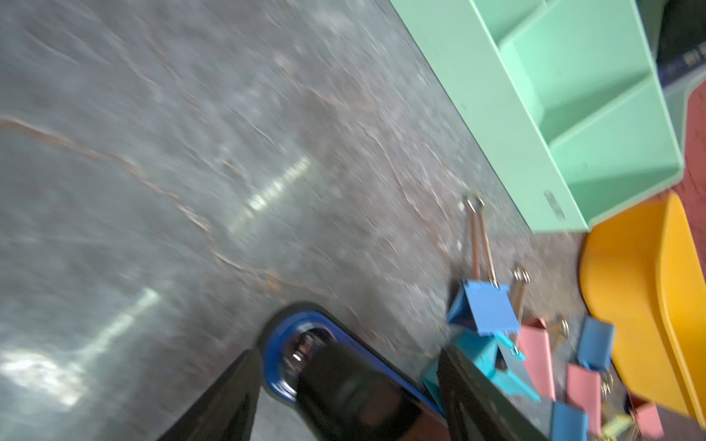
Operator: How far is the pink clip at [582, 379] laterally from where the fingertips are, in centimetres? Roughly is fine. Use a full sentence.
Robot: To line the gripper up with the pink clip at [582, 379], it needs to move 24 cm to the right.
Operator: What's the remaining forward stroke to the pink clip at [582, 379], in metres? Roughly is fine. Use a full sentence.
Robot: Along where the gripper points, the separation between its tips and the pink clip at [582, 379] is 0.09 m.
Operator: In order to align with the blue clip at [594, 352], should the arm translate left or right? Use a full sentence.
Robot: In the photo, the blue clip at [594, 352] is found to the right of the gripper.
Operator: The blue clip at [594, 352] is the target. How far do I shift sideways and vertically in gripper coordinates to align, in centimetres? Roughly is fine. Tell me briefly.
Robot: Shift 26 cm to the right and 15 cm down.
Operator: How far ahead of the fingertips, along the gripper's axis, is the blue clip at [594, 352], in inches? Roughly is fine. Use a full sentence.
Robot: The blue clip at [594, 352] lies ahead of the gripper tips, along the gripper axis, by 4 in.
